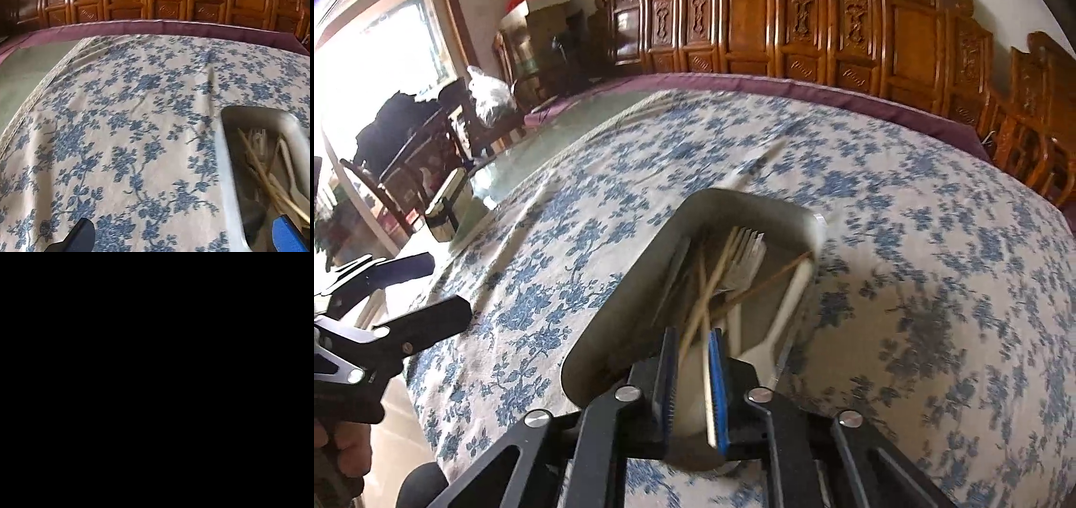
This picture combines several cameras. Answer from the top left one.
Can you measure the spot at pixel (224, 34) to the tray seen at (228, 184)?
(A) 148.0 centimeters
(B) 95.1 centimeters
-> (B) 95.1 centimeters
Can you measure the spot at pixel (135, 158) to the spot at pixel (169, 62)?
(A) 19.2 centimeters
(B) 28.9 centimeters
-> (B) 28.9 centimeters
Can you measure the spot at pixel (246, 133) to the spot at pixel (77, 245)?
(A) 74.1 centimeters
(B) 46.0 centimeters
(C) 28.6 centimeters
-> (C) 28.6 centimeters
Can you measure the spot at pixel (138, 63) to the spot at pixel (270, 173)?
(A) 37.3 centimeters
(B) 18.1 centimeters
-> (A) 37.3 centimeters
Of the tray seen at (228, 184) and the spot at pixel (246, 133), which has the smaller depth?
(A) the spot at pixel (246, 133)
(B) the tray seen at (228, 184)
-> (B) the tray seen at (228, 184)
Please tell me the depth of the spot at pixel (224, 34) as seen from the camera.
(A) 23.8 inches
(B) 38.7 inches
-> (B) 38.7 inches
